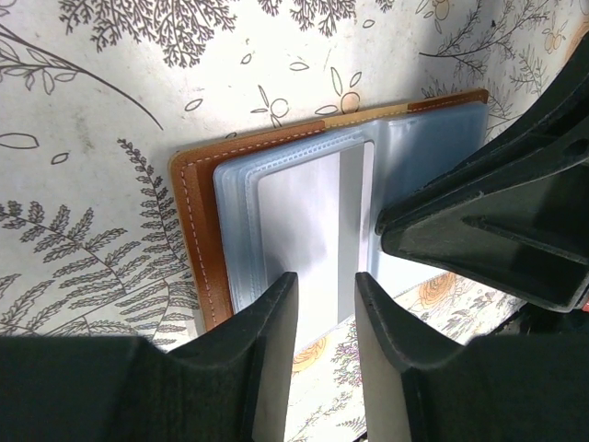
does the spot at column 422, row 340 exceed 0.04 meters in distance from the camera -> yes
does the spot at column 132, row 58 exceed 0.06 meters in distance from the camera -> yes
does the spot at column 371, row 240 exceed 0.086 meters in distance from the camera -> yes
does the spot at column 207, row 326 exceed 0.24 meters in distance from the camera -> no
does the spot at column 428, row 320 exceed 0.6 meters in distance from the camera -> no
